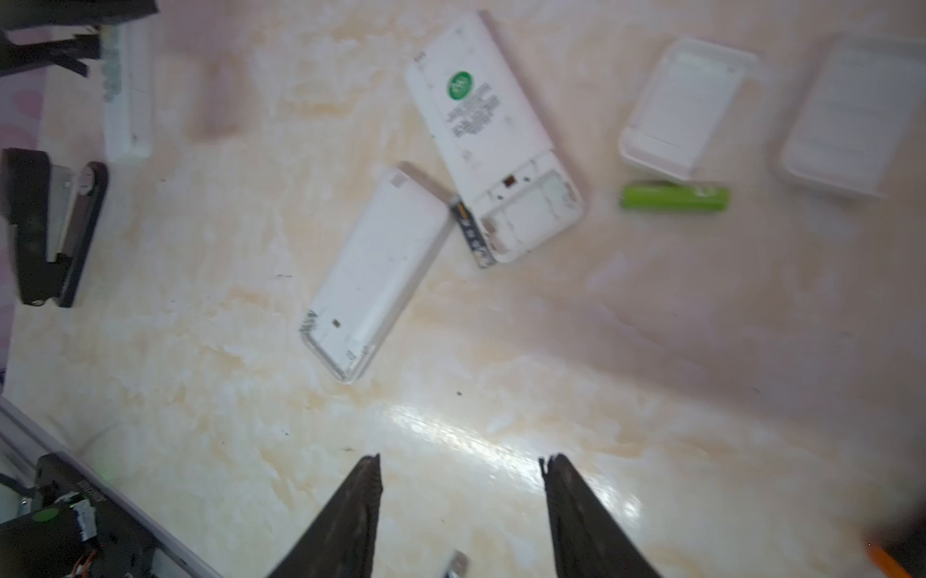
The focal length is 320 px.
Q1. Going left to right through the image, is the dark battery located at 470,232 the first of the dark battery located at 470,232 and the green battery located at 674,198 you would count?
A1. Yes

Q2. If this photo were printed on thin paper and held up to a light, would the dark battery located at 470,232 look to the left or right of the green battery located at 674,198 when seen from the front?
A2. Left

